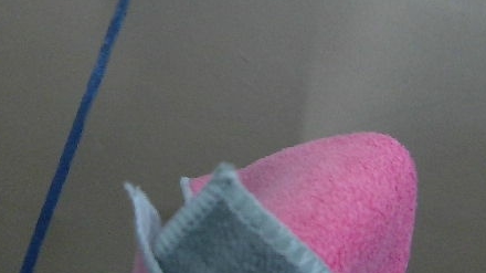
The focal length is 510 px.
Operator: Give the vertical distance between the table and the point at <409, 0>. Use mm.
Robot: 0 millimeters.
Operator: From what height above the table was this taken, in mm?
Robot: 406 millimeters.
